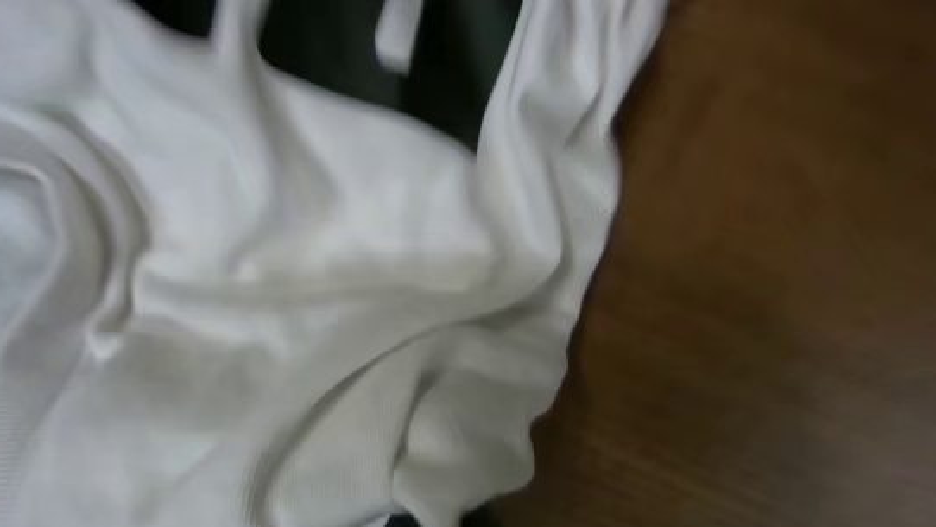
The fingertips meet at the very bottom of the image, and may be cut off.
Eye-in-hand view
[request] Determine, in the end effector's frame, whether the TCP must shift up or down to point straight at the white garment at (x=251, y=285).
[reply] Up.
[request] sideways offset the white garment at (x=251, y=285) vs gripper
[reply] 4.3 cm to the left.
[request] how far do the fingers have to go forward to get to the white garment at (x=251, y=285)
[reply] 4.3 cm.
